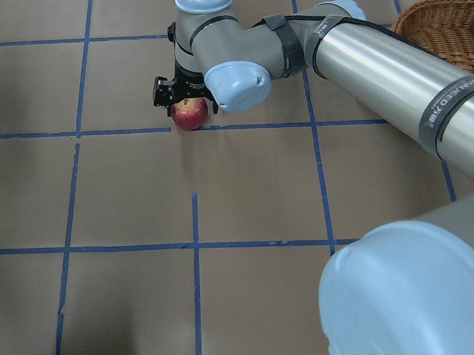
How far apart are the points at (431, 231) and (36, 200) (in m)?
0.746
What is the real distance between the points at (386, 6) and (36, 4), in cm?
83.2
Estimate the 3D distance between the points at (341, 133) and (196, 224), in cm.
34.7
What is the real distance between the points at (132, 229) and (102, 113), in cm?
26.0
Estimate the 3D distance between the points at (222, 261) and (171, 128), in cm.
28.6
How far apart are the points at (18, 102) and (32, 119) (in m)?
0.063
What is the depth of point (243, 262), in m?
0.769
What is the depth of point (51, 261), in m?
0.788
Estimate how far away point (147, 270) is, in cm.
77.2
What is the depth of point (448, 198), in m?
0.799
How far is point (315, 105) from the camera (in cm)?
89.7
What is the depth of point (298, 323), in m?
0.722
